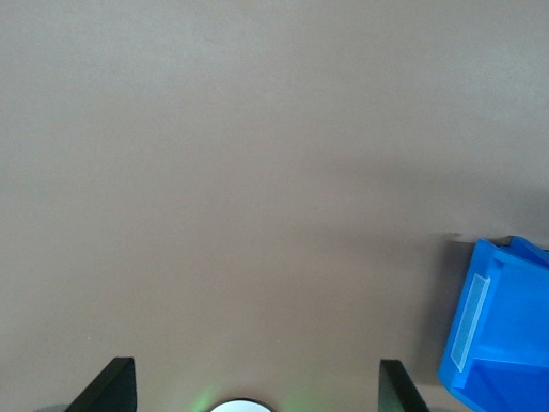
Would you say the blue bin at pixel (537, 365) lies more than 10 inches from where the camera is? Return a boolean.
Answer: True
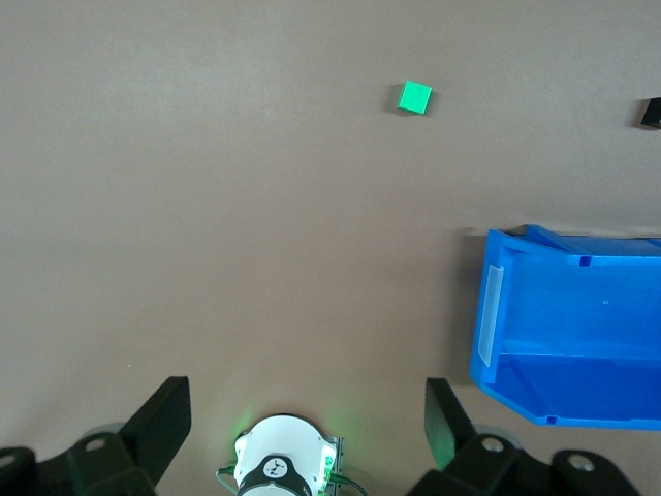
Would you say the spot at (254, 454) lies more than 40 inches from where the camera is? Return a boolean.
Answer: False
